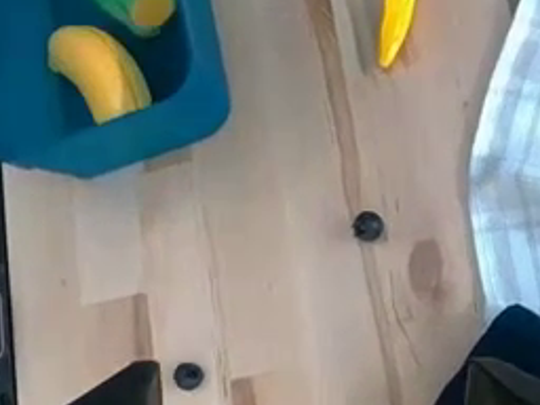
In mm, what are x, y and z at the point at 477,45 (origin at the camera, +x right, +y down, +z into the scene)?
(105, -79, 357)

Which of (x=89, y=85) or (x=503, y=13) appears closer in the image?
(x=503, y=13)

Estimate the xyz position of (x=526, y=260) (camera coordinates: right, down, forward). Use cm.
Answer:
(12.0, 2.8, 32.0)

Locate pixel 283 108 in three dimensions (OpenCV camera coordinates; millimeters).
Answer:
(7, -51, 384)

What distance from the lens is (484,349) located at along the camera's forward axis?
299 millimetres

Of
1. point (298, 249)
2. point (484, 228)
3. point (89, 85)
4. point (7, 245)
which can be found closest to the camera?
point (484, 228)

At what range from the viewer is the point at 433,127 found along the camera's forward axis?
354 mm

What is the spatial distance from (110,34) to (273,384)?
223 millimetres

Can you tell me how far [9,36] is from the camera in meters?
0.407

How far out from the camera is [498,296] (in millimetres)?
320

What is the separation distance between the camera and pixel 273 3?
403mm

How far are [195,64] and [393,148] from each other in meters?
0.109

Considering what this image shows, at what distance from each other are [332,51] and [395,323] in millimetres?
152

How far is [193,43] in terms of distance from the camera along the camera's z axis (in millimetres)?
336

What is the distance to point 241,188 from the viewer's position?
380 mm

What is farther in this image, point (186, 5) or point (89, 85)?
point (89, 85)

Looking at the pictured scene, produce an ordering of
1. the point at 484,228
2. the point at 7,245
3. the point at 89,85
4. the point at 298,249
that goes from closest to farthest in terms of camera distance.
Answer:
the point at 484,228 → the point at 298,249 → the point at 89,85 → the point at 7,245

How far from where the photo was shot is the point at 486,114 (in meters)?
0.343

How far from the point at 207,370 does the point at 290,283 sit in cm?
6.4

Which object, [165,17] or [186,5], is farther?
[165,17]

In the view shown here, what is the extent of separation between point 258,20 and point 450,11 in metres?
0.107

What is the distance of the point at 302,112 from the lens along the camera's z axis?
14.93 inches

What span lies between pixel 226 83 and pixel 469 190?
14.4 centimetres
